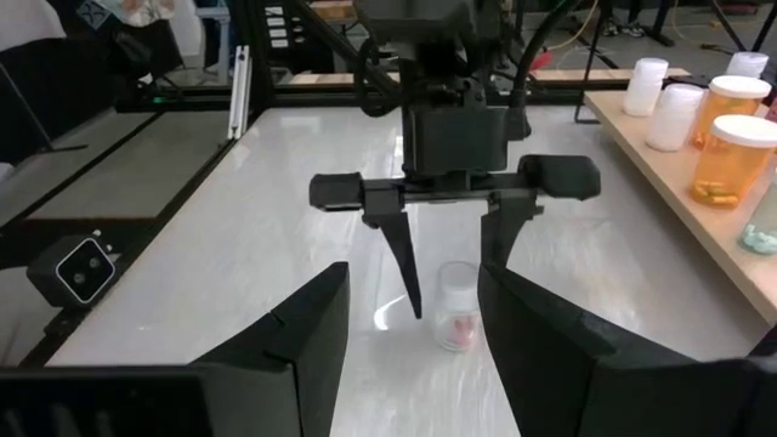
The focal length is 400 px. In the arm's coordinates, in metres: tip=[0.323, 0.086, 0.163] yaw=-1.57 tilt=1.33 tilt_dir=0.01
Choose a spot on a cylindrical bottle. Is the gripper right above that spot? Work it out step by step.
Cylindrical bottle: pixel (673, 119)
Going straight down, the gripper lands: below the image
Gap right in the image ≈ 0.272 m
Gap up in the image ≈ 0.298 m
Image right, in the arm's axes = (cos(yaw), sin(yaw)) = (cos(-1.57), sin(-1.57)) = (0.001, -1.000)
Image up, in the arm's axes = (-sin(yaw), cos(yaw)) = (1.000, 0.001)
Move = gap right · image right + gap up · image up = 0.272 · (0.001, -1.000) + 0.298 · (1.000, 0.001) = (0.298, -0.272) m
Goal = tip + move = (0.323, 0.086) + (0.298, -0.272) = (0.621, -0.186) m
Distance to move = √(0.298² + (-0.272)²) = 0.403 m
Lined up (within 0.02 m)? 0.403 ≥ 0.02, so no
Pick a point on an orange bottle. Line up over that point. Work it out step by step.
Orange bottle: pixel (737, 92)
Going straight down, the gripper lands: below the image
Gap right in the image ≈ 0.309 m
Gap up in the image ≈ 0.281 m
Image right, in the arm's axes = (cos(yaw), sin(yaw)) = (cos(-1.57), sin(-1.57)) = (0.001, -1.000)
Image up, in the arm's axes = (-sin(yaw), cos(yaw)) = (1.000, 0.001)
Move = gap right · image right + gap up · image up = 0.309 · (0.001, -1.000) + 0.281 · (1.000, 0.001) = (0.281, -0.309) m
Goal = tip + move = (0.323, 0.086) + (0.281, -0.309) = (0.604, -0.223) m
Distance to move = √(0.281² + (-0.309)²) = 0.418 m
Lined up before the move (within 0.02 m)? 0.418 ≥ 0.02, so no
